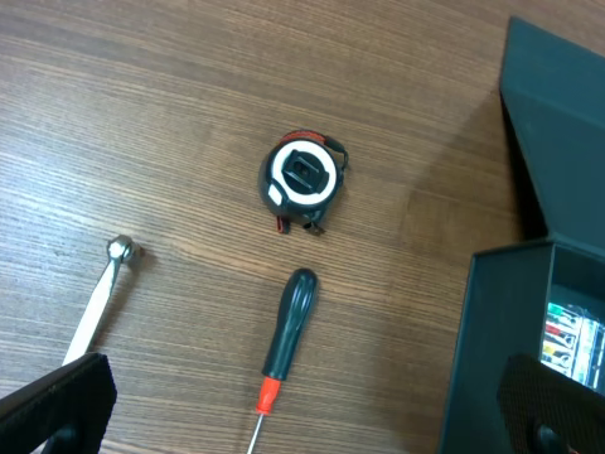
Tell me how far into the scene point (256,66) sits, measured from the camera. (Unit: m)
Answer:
0.323m
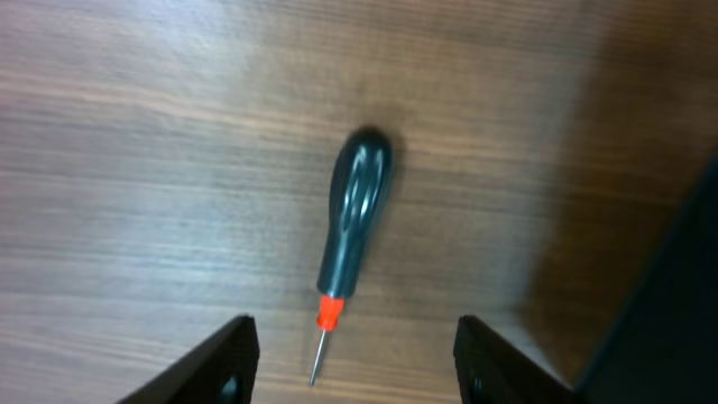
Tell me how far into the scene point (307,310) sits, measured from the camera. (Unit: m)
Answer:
0.187m
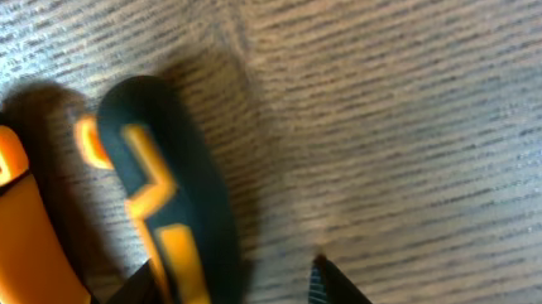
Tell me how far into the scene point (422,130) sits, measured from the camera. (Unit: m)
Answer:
0.085m
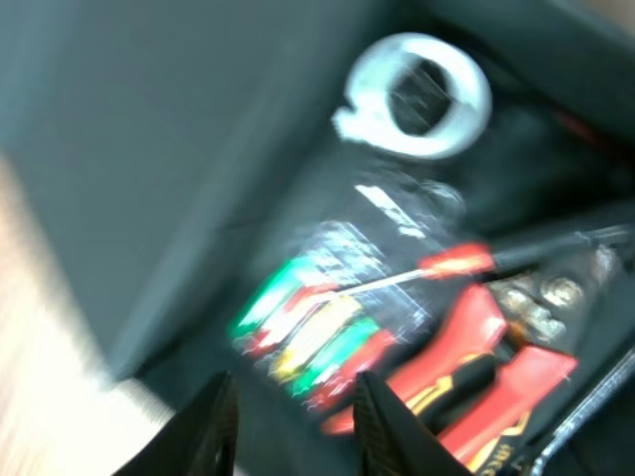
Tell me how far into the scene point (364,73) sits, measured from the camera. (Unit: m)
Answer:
0.184m
